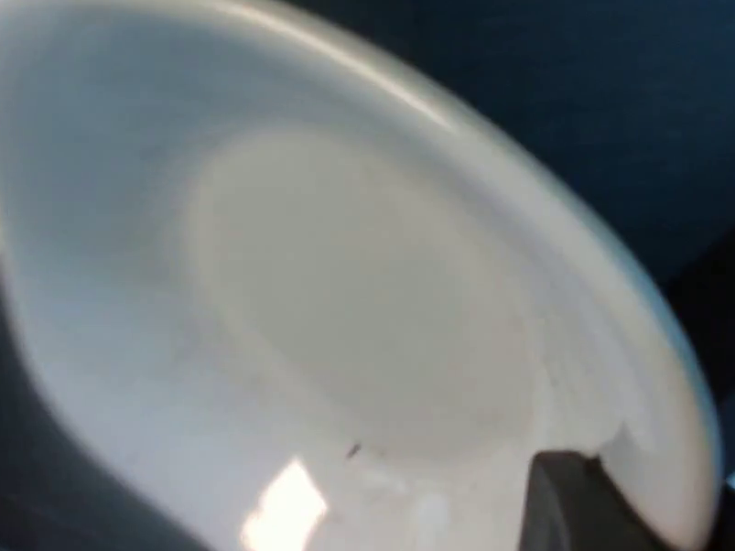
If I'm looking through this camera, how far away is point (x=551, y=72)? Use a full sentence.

The estimated depth of point (x=551, y=72) from the camera is 16.3 cm.

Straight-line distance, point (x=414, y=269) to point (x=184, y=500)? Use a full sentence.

The segment joining point (x=414, y=269) and point (x=184, y=500) has a length of 6.8 cm.

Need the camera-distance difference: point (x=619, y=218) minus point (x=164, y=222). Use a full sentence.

Point (x=619, y=218) is more remote from the camera than point (x=164, y=222) by 2.6 cm.

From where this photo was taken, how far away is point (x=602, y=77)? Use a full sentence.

Point (x=602, y=77) sits 16.5 cm from the camera.

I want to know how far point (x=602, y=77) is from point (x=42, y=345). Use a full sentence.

The 3D distance between point (x=602, y=77) and point (x=42, y=345) comes to 12.2 cm.

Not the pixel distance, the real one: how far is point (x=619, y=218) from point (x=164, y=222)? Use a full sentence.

As the crow flies, point (x=619, y=218) to point (x=164, y=222) is 9.6 cm.

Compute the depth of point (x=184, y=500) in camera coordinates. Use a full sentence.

The depth of point (x=184, y=500) is 16.7 cm.

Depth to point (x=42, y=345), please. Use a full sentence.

From the viewpoint of this photo, point (x=42, y=345) is 16.3 cm away.

